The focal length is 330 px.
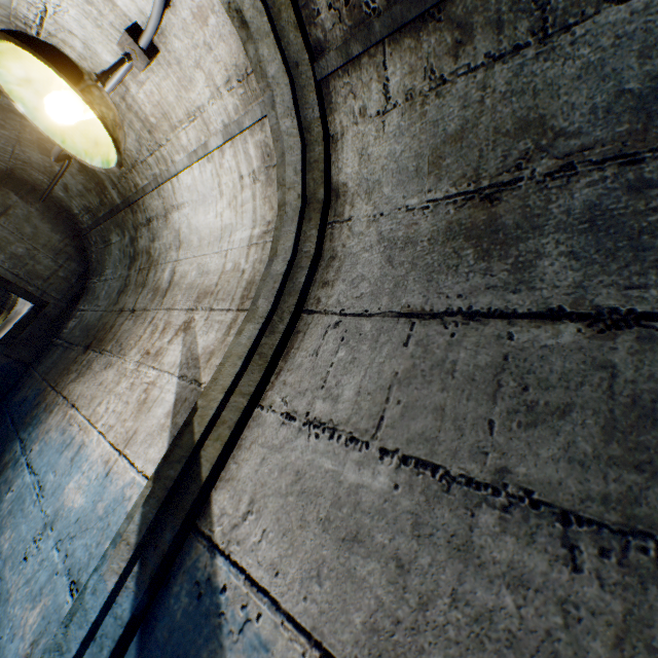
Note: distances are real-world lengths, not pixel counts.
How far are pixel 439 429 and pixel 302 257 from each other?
0.75 meters

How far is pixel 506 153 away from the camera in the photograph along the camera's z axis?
0.79 metres

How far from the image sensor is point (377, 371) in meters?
0.80

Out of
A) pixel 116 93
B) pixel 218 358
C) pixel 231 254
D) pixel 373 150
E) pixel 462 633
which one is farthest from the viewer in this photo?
pixel 116 93

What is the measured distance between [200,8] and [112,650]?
1933 mm

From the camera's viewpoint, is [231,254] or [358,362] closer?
[358,362]

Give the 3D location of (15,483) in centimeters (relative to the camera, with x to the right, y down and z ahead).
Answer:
(-162, 80, 170)

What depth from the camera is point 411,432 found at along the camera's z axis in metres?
0.67

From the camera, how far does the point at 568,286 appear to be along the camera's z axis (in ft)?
2.06

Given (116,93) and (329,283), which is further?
(116,93)

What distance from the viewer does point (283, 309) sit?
3.63 ft

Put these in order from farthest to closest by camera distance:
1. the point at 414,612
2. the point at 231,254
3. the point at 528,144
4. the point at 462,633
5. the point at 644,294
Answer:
the point at 231,254 > the point at 528,144 > the point at 644,294 > the point at 414,612 > the point at 462,633

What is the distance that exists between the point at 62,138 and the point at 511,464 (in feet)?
6.31

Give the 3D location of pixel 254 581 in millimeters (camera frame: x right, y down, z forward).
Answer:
(-152, 516, 673)

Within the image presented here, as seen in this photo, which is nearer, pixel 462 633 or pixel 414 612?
pixel 462 633

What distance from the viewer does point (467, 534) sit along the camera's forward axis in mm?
520

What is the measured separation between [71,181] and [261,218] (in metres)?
2.44

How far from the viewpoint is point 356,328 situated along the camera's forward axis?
3.00 ft

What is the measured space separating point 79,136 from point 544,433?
190cm

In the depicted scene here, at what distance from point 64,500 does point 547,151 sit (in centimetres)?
197

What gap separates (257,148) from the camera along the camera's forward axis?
1.41 metres

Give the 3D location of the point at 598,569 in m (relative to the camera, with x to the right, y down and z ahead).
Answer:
(0.35, 0.31, 0.42)

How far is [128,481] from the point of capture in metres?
1.14
